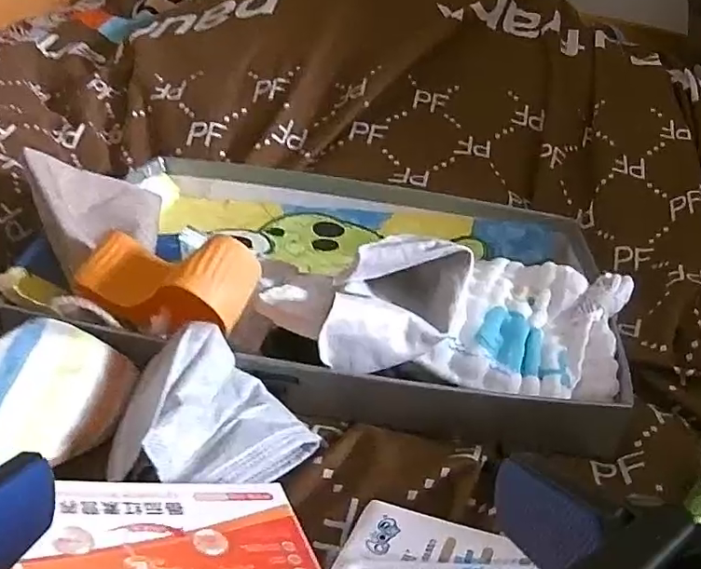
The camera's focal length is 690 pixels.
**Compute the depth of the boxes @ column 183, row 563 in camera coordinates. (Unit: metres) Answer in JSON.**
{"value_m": 0.220}

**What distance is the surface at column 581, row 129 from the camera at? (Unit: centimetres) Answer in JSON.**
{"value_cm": 63.9}

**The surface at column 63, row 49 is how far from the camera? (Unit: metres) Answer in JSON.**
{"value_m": 0.816}

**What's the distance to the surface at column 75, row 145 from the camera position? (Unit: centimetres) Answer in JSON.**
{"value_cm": 58.5}

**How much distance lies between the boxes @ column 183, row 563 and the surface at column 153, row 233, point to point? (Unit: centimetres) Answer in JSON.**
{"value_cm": 27.7}

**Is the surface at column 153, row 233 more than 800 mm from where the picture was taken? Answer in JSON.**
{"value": false}

